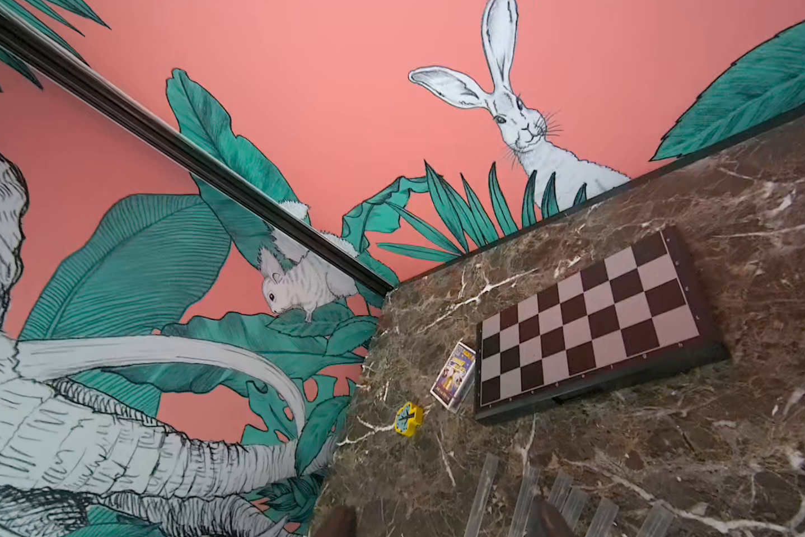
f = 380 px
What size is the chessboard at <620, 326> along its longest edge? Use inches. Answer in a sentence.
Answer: The overall length of the chessboard at <620, 326> works out to 10.7 in.
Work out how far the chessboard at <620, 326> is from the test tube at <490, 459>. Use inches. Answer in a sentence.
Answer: The 3D distance between the chessboard at <620, 326> and the test tube at <490, 459> comes to 8.4 in.
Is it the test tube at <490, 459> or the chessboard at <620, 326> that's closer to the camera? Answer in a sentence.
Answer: The nearer to the camera, of the test tube at <490, 459> and the chessboard at <620, 326>, is the chessboard.
